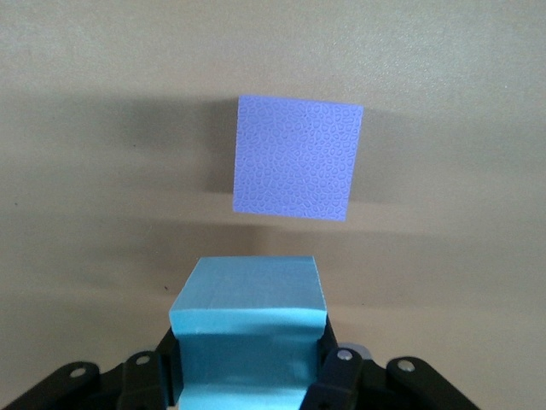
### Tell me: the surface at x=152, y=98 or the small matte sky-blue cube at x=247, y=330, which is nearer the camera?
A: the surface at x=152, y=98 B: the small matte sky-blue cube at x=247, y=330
B

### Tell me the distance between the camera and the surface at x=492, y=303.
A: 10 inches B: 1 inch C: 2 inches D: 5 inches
A

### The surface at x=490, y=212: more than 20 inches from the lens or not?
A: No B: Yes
A

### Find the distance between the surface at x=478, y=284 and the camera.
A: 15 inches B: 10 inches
B

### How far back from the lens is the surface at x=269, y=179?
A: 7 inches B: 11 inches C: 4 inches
A

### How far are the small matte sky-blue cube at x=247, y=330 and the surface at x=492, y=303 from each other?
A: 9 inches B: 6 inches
A

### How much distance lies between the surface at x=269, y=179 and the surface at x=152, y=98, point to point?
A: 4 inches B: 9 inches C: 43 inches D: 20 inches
A

